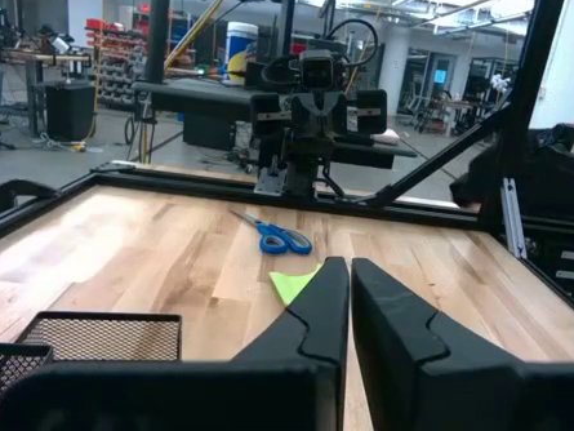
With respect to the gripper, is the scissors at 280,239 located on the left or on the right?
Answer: Left, as far as I can tell.
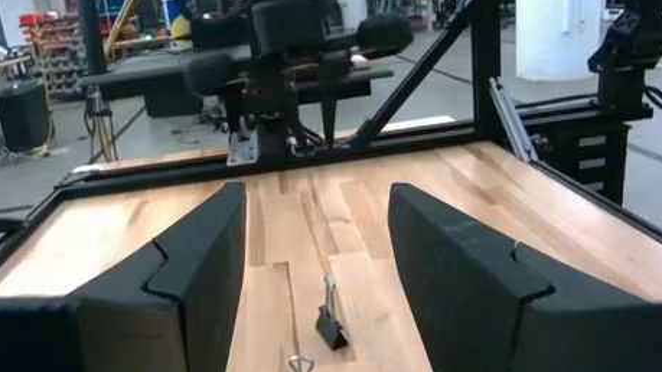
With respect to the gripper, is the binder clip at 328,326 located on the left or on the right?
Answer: Right, as far as I can tell.
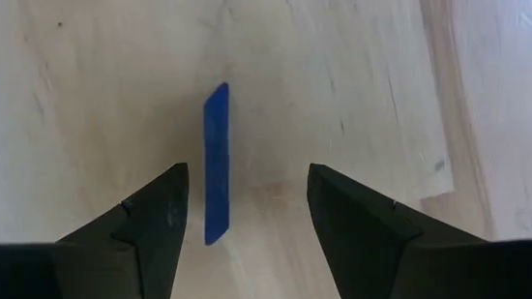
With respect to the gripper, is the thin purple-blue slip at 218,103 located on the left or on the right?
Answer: Left, as far as I can tell.
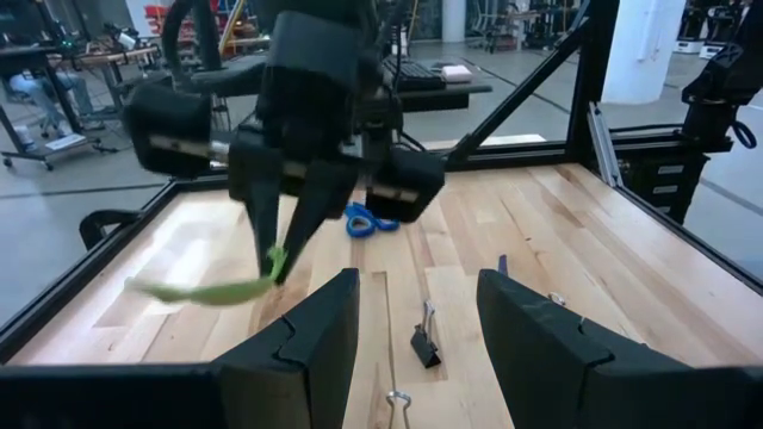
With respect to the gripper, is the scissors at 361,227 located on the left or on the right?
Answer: Left, as far as I can tell.
